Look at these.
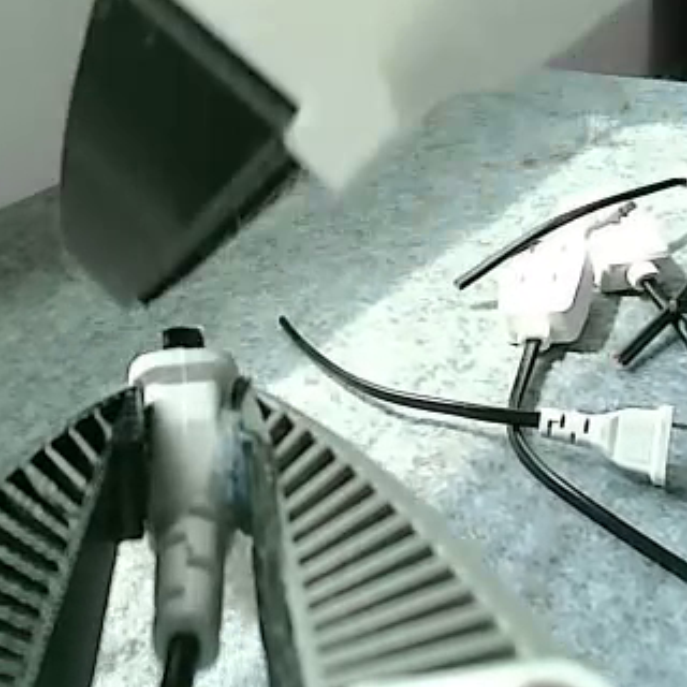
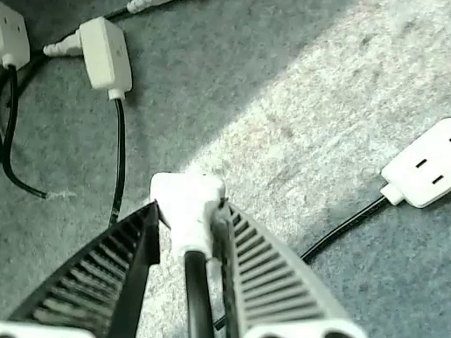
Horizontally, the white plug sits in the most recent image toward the left.
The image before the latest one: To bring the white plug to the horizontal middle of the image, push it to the left.
